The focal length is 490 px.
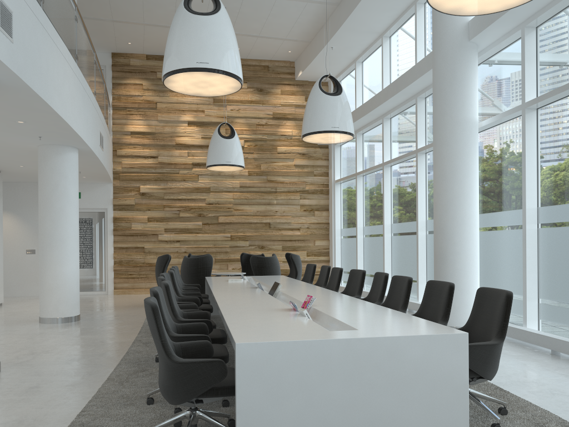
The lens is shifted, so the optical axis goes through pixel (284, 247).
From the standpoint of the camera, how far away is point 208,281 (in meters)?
8.19

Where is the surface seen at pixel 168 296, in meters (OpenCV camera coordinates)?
(-1.09, 0.46, 4.66)

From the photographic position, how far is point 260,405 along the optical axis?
9.59 ft

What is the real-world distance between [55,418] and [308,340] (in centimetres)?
220

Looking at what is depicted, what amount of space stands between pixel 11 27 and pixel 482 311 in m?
5.19

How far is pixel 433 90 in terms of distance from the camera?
754cm

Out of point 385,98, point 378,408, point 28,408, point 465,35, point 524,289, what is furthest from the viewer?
point 385,98

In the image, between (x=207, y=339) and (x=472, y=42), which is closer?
(x=207, y=339)

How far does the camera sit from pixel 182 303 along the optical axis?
6.09 m

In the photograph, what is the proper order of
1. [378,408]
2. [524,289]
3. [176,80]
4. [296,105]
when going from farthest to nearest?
1. [296,105]
2. [524,289]
3. [176,80]
4. [378,408]

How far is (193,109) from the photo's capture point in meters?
14.0

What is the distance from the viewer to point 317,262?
1449 centimetres

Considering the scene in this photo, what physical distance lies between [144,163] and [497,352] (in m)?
12.0

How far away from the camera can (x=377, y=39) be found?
1151cm

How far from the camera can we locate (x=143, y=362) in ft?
18.1

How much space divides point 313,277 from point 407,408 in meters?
5.95

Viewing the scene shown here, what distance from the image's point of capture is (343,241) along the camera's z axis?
46.4ft

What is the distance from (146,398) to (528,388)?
11.2ft

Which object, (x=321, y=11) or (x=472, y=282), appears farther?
(x=321, y=11)

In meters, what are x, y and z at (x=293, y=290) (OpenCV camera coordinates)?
(0.12, 0.55, 6.31)

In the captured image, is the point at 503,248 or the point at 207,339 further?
the point at 503,248

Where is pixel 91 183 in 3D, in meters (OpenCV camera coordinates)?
(-5.32, -1.76, 13.58)

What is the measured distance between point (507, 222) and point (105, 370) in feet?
19.1
